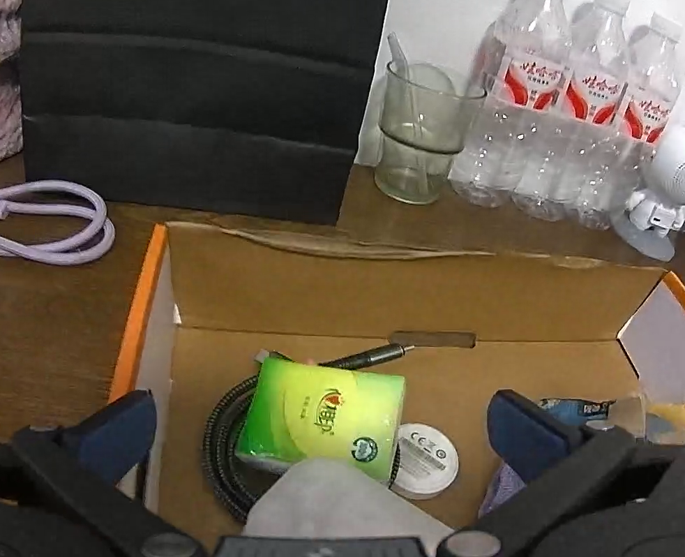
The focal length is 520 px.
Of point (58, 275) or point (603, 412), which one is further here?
point (58, 275)

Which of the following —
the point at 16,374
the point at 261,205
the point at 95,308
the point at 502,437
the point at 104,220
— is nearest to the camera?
the point at 502,437

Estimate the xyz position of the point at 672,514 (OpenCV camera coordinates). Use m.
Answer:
(0.048, 0.034, 0.059)

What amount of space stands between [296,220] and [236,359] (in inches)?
6.15

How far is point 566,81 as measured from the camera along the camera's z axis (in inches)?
15.60

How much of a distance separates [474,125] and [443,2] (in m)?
0.113

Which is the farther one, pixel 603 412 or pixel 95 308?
pixel 95 308

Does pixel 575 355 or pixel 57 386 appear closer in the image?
pixel 57 386

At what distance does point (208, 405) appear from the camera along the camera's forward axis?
25.9cm

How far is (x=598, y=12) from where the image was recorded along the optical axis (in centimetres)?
37.4

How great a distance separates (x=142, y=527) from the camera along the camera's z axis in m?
0.064

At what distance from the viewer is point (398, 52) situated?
1.416 feet

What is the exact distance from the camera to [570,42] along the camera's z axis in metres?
0.391

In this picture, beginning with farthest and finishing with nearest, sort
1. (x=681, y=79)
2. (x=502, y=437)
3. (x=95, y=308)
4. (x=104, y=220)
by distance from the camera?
(x=681, y=79) → (x=104, y=220) → (x=95, y=308) → (x=502, y=437)

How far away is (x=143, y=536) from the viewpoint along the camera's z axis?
6.1 cm

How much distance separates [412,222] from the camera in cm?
44.0

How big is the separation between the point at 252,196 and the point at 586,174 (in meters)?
0.316

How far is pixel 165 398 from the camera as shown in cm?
24.4

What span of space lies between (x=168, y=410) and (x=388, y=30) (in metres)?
0.358

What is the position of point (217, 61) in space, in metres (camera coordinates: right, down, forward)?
(-0.084, -0.146, 0.323)

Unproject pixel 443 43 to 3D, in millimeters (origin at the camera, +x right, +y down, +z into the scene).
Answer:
(93, -210, 430)

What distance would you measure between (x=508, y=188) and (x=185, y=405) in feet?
1.180

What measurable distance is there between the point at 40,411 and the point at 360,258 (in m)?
0.189
